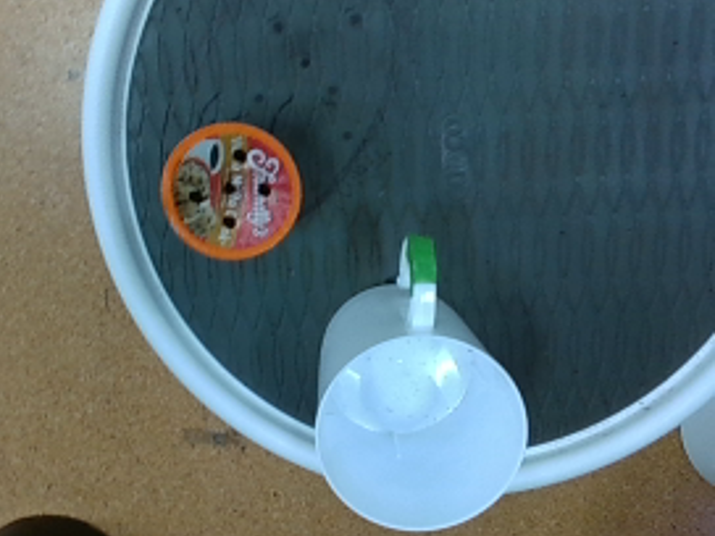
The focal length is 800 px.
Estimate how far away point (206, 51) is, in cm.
31.9
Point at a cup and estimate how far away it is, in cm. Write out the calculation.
Location: (421, 424)
Opposite edges: (346, 304), (469, 515)
Size in pixels = √((469 - 346)² + (515 - 304)²) = 244 px
Actual size ≈ 9.9 cm
Distance from the camera = focal length × actual size / size in pixels = 800 × 9.9 / 244 = 32.5 cm
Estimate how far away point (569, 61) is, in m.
0.32
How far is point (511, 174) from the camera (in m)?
0.33
